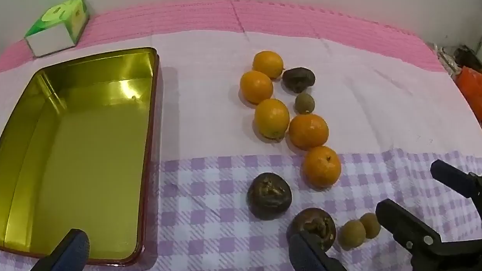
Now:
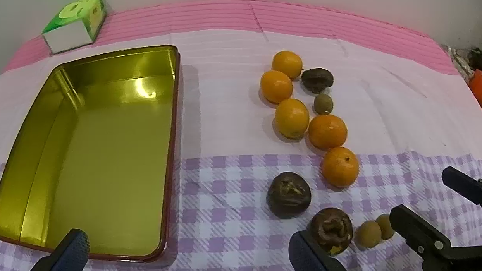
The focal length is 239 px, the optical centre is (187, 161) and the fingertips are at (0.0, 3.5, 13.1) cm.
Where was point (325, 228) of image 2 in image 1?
[307, 229]
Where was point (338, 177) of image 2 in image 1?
[320, 177]
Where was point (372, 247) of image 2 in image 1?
[357, 246]
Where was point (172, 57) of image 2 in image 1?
[150, 59]
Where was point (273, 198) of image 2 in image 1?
[253, 199]
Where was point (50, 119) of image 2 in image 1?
[32, 123]
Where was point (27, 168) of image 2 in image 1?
[10, 172]
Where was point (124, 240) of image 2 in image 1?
[104, 243]
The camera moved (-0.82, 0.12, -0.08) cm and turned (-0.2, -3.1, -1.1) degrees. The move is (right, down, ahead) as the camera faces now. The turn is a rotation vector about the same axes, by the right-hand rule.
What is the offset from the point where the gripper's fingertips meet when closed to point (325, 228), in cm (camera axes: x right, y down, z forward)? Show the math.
In image 1: (307, 229)
Lens distortion: too large to triangulate
Depth ≈ 16.1 cm
Right of the camera ≈ 10.9 cm
Down from the camera ≈ 5.4 cm
Offset = (right, down, depth) - fingertips = (10.9, 5.4, 16.1) - (0.0, 3.5, 13.1) = (10.9, 1.9, 3.0) cm
Between the fingers? no
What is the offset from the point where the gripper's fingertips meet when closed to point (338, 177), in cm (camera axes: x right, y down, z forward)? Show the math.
In image 1: (320, 177)
Lens distortion: too large to triangulate
Depth ≈ 18.5 cm
Right of the camera ≈ 13.7 cm
Down from the camera ≈ 1.5 cm
Offset = (right, down, depth) - fingertips = (13.7, 1.5, 18.5) - (0.0, 3.5, 13.1) = (13.7, -2.0, 5.4) cm
Between the fingers? no
